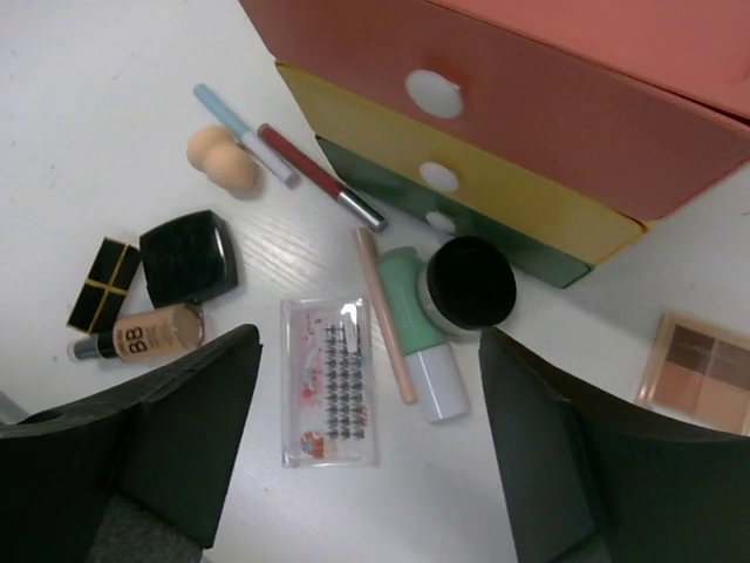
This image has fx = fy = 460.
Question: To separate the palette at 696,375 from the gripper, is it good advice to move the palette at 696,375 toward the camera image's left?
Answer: no

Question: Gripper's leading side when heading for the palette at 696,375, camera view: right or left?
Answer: right

